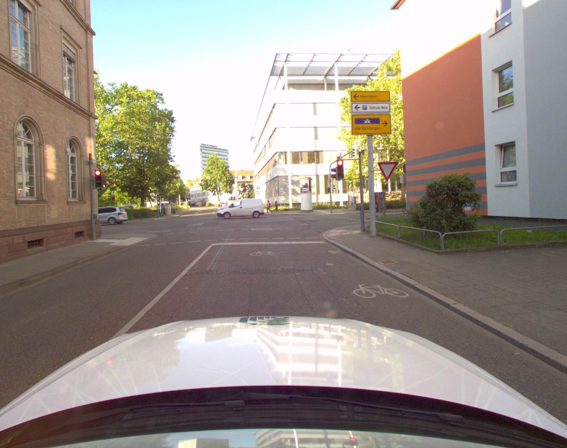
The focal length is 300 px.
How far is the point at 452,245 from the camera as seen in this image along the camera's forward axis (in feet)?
27.0

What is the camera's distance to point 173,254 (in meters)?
9.53

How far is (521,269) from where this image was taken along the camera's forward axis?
6.16m

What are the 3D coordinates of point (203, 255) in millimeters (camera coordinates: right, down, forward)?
(-2389, 905, 8846)

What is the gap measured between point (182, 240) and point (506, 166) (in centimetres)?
1313

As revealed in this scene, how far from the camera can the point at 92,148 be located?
13.7 m

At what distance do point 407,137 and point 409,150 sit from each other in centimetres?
76

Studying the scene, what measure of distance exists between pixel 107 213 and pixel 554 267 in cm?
2930

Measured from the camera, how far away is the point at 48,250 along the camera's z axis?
10.2m

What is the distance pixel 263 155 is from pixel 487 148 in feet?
184

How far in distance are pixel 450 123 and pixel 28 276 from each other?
640 inches

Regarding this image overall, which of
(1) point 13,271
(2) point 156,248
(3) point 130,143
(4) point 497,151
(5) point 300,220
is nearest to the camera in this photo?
(1) point 13,271

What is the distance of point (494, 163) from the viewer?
12.0m

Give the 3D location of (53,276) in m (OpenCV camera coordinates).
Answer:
(-5.73, 1.29, 7.21)

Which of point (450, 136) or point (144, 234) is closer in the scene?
point (450, 136)

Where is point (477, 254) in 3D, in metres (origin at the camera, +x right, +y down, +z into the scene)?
(4.56, 0.69, 7.67)

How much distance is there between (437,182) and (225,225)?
13478mm

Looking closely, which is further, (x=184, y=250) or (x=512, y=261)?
(x=184, y=250)

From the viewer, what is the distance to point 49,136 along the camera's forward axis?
10.4 m

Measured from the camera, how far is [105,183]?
13.4 meters

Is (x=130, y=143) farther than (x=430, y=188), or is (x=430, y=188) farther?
(x=130, y=143)

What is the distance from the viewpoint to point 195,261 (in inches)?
319

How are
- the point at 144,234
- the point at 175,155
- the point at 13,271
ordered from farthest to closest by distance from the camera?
the point at 175,155 → the point at 144,234 → the point at 13,271
